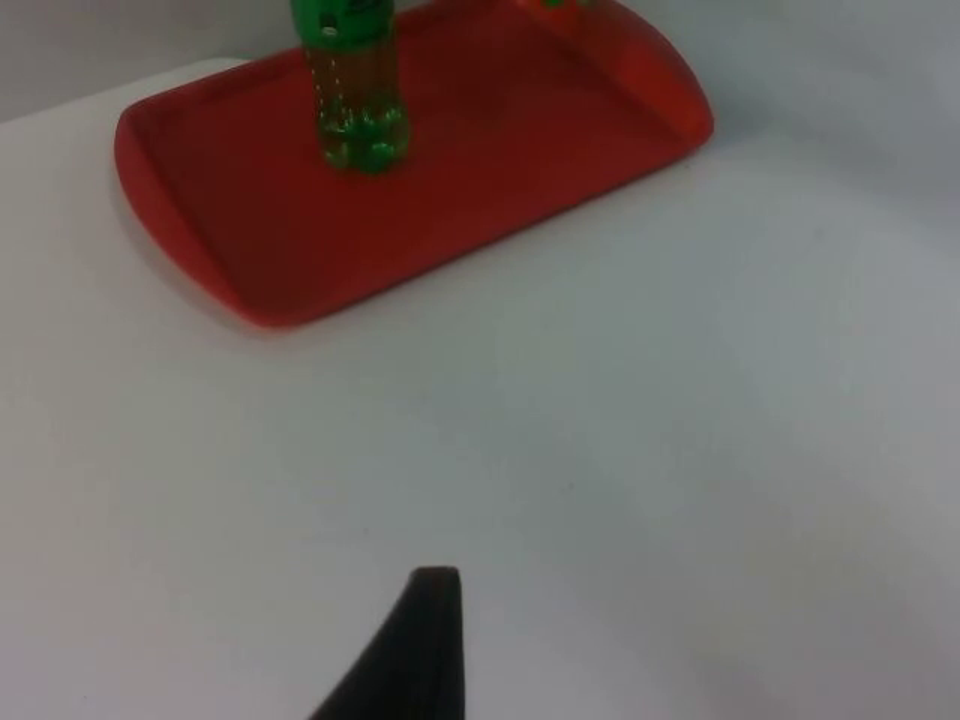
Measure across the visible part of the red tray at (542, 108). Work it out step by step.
Real size ≈ 37.6 cm
Opposite edges: (153, 236), (675, 53)
Size in pixels = √((675 − 153)² + (236 − 53)²) = 553 px
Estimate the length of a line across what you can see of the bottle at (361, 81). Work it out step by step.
Real size ≈ 5.3 cm
Opposite edges: (313, 88), (398, 77)
Size in pixels = √((398 − 313)² + (88 − 77)²) = 86 px
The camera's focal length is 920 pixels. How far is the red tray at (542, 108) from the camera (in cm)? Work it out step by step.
Depth = focal length × real size / size in pixels = 920 × 37.6 / 553 = 62.6 cm
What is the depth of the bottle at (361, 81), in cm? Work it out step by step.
Depth = focal length × real size / size in pixels = 920 × 5.3 / 86 = 56.7 cm
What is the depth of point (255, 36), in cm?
72.6
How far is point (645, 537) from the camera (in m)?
0.439
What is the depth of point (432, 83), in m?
0.681
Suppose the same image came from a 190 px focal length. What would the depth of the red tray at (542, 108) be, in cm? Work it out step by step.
Depth = focal length × real size / size in pixels = 190 × 37.6 / 553 = 12.9 cm
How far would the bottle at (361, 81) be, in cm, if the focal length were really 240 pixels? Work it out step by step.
Depth = focal length × real size / size in pixels = 240 × 5.3 / 86 = 14.8 cm
